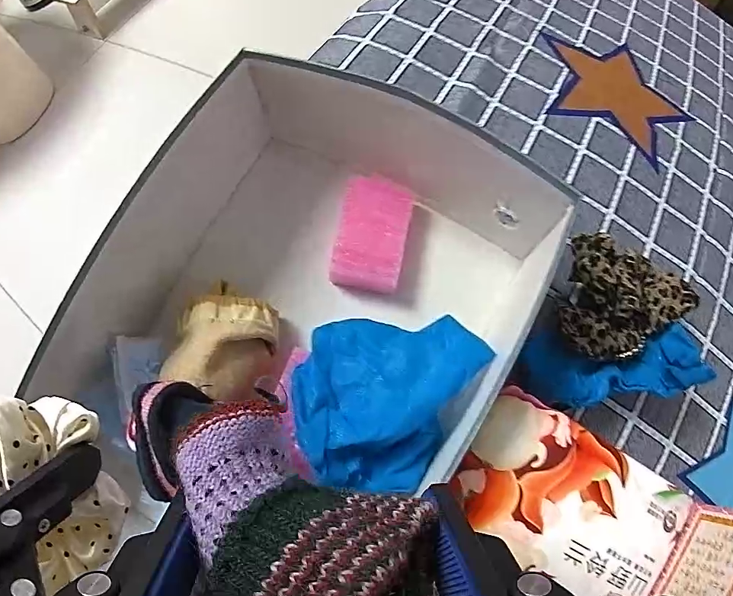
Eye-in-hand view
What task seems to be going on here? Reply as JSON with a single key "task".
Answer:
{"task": "moving soft items into or out of an open box"}
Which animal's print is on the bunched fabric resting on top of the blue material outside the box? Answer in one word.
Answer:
Leopard
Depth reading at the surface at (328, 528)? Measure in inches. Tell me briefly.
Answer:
Looks like 3.4 inches.
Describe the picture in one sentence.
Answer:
A gripper holds a knitted item over an open white box with a few things inside, beside a grey checked cloth with other fabric items and a printed package on it.
